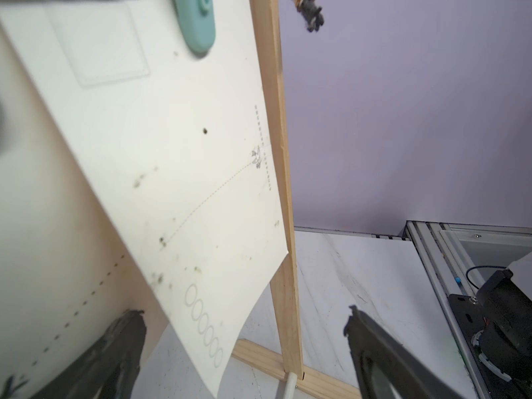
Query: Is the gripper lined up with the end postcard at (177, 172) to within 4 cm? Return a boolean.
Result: false
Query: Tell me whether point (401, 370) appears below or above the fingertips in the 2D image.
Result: below
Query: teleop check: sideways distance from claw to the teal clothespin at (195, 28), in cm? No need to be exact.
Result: 2 cm to the left
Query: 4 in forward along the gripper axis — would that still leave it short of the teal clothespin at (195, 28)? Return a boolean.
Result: false
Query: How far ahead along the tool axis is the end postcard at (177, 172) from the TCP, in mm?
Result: 23 mm
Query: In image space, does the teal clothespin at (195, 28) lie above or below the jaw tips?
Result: above
